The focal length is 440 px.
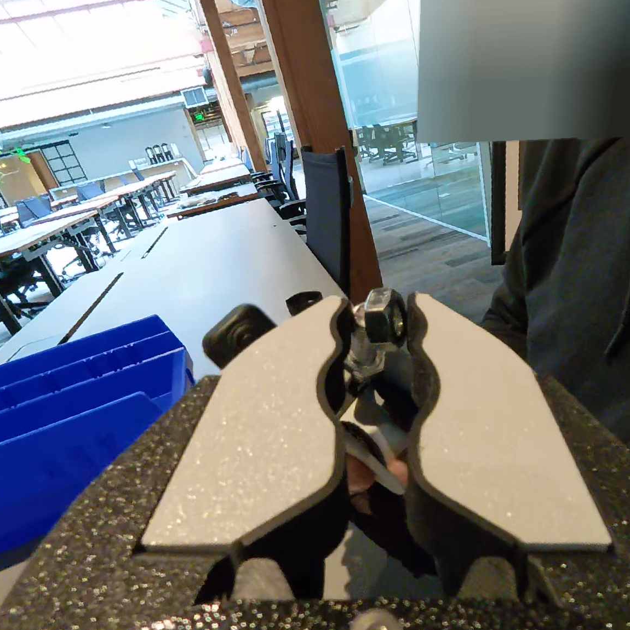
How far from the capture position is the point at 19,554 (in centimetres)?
40.6

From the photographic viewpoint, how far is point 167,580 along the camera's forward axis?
0.061 meters

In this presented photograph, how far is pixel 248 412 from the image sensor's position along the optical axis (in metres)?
0.088

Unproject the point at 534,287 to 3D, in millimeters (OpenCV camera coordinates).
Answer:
(168, -21, 314)

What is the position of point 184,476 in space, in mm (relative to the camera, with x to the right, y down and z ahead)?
(-21, 27, 75)

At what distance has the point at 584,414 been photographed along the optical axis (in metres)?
0.079

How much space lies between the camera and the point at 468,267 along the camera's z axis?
293.4cm

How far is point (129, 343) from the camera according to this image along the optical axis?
58.9 centimetres

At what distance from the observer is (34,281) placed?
4.543m

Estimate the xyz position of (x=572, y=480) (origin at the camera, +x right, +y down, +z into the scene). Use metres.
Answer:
(0.043, 0.028, 0.066)

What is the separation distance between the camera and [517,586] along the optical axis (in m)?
0.058

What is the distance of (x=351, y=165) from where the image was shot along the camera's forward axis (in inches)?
66.64
